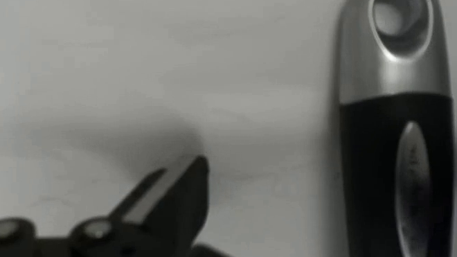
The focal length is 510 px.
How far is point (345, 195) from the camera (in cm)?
14.1
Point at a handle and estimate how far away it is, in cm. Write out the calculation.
Position in the image: (397, 129)
Endpoints: (344, 184), (453, 181)
Span in the image = sqrt((453 - 344)**2 + (184 - 181)**2) = 109 px
True span ~ 2.9 cm
Depth = focal length * true span / span in the image = 510 * 2.9 / 109 = 13.6 cm
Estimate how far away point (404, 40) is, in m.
0.134
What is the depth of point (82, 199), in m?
0.143
